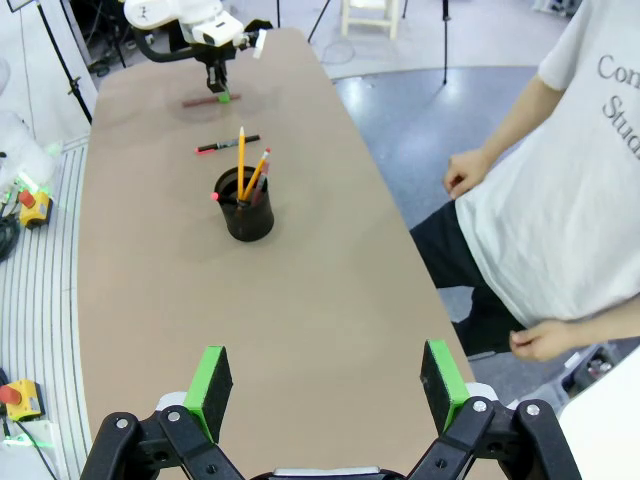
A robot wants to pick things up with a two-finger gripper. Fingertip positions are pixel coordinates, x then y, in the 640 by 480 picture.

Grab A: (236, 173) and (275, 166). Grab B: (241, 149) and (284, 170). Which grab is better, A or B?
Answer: A

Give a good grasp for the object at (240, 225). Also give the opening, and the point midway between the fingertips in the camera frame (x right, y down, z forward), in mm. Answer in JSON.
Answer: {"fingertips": [[230, 180], [273, 199]], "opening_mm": 78, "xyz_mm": [-103, -86, 533]}

